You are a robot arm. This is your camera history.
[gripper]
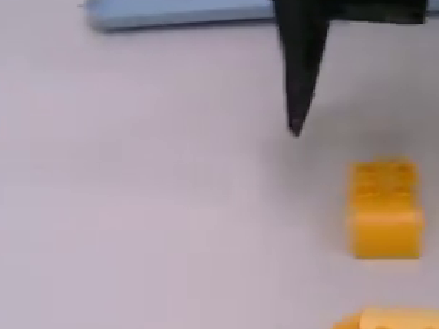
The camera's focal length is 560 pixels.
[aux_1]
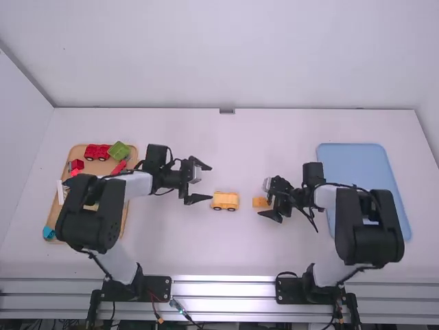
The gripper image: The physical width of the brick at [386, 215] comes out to 3.4 cm.
